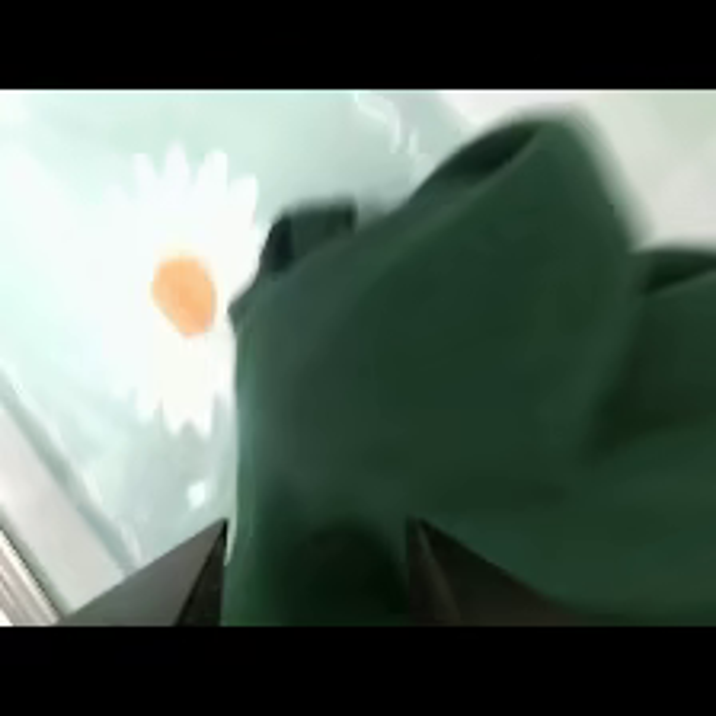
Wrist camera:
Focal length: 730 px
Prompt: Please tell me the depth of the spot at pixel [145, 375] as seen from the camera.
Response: I'd say 36.8cm.

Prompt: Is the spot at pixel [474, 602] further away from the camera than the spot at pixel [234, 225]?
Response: no

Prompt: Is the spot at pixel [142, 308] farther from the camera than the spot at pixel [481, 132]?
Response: yes

